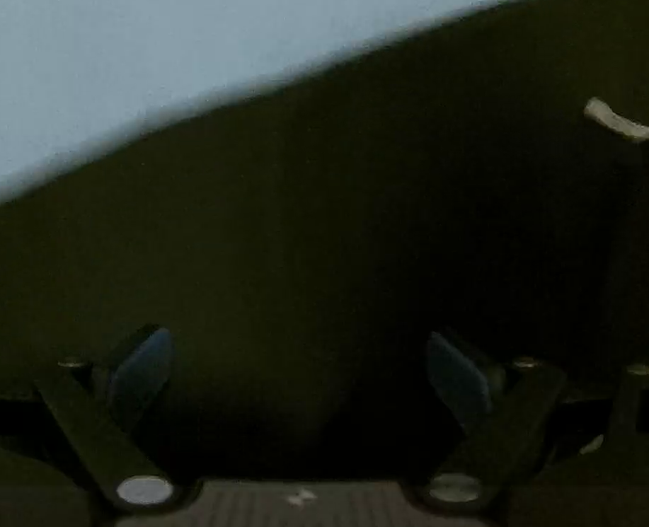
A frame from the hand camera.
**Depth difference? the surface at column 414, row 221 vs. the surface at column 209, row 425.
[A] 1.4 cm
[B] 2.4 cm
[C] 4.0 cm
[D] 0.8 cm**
[C] 4.0 cm

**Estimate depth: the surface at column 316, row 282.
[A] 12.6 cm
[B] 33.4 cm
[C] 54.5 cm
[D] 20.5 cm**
[D] 20.5 cm

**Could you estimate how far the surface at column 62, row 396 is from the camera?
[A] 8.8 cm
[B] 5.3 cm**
[A] 8.8 cm

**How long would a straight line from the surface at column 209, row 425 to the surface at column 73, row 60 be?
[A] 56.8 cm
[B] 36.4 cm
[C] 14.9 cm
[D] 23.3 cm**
[C] 14.9 cm

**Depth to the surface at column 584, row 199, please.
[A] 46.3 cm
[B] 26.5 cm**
[B] 26.5 cm

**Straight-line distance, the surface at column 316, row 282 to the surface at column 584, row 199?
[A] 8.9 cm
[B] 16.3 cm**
[B] 16.3 cm

